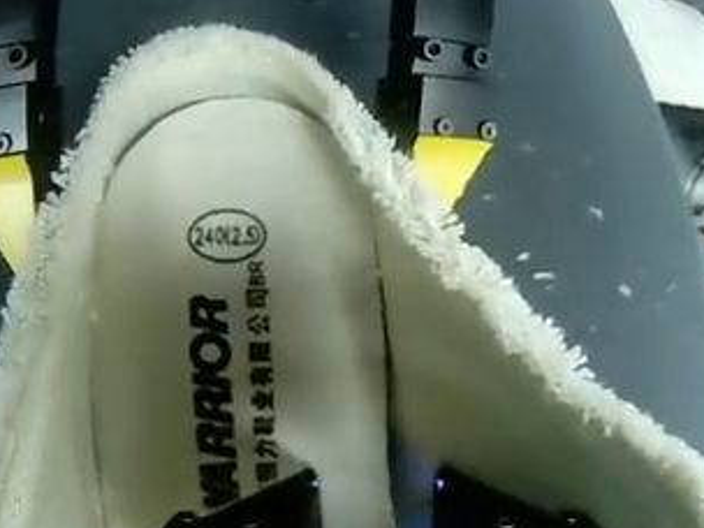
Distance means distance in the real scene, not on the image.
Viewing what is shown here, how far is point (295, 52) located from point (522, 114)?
0.338 feet

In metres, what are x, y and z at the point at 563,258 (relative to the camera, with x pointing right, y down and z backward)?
(0.075, -0.003, -0.163)

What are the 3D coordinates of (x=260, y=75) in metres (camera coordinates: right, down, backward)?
(-0.021, -0.044, -0.106)

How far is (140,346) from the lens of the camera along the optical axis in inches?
3.98

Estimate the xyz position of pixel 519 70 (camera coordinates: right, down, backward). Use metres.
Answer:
(0.065, -0.078, -0.177)

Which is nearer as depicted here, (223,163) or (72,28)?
(223,163)

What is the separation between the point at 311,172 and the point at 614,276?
12.6 cm

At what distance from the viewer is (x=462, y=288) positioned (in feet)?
0.282

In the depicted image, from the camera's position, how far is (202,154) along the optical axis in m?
0.108

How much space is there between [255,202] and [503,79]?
0.382 ft

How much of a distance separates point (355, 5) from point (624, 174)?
128 mm

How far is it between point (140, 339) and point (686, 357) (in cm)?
20.8

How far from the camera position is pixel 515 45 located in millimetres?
180

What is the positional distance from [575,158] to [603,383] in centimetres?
8.7

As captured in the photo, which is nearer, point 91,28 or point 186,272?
point 186,272

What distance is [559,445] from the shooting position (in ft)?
0.244

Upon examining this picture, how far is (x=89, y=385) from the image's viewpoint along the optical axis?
9.6cm

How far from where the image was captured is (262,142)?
0.110 meters

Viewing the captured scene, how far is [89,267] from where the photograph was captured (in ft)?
0.319

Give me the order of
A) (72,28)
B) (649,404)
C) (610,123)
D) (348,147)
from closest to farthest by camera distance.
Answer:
(348,147) → (72,28) → (649,404) → (610,123)

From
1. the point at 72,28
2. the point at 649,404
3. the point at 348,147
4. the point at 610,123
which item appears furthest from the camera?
the point at 610,123

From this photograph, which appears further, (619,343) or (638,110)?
(638,110)

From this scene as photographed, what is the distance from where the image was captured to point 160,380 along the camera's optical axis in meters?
0.101
